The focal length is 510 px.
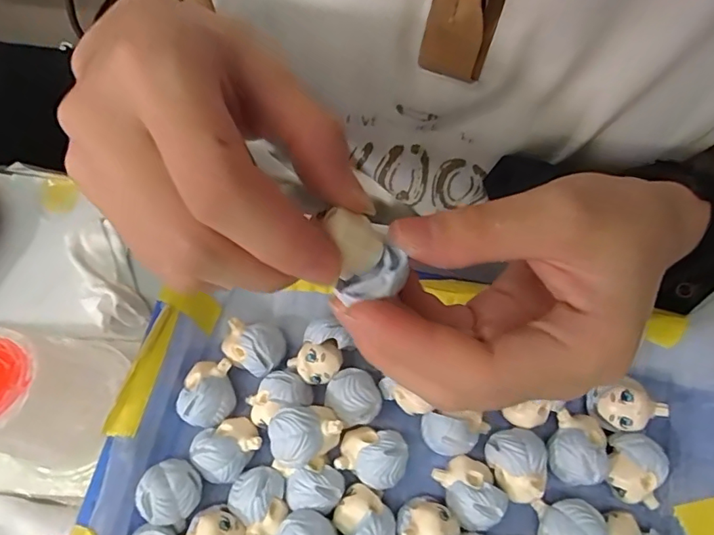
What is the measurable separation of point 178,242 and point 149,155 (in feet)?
0.071

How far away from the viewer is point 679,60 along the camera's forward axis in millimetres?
194

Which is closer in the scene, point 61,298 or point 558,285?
point 558,285

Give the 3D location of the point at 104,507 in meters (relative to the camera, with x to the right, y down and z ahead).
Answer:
(-0.097, 0.092, 0.194)

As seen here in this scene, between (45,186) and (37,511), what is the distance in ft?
0.569

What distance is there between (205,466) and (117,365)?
0.225 feet

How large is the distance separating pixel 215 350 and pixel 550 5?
0.666ft

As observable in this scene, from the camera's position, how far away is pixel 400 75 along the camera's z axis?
0.220 meters

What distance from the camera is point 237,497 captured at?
0.662 ft

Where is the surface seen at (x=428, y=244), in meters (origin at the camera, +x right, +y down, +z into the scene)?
(0.022, -0.007, 0.152)

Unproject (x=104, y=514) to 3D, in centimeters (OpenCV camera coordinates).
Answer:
(-9.7, 9.4, 19.3)

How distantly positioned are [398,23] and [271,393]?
16.2 cm

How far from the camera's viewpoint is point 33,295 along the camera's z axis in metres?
0.264

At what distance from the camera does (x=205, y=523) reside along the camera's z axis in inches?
7.70

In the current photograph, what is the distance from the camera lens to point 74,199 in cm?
28.5

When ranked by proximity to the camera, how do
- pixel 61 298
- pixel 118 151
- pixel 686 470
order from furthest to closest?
pixel 61 298, pixel 686 470, pixel 118 151

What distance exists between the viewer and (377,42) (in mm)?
213

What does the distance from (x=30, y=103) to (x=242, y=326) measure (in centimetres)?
44.7

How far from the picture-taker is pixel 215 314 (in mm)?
247

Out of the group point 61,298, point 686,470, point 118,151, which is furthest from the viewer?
point 61,298

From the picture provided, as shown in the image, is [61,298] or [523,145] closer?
[523,145]

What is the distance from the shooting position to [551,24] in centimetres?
18.7

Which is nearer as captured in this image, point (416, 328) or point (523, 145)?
point (416, 328)
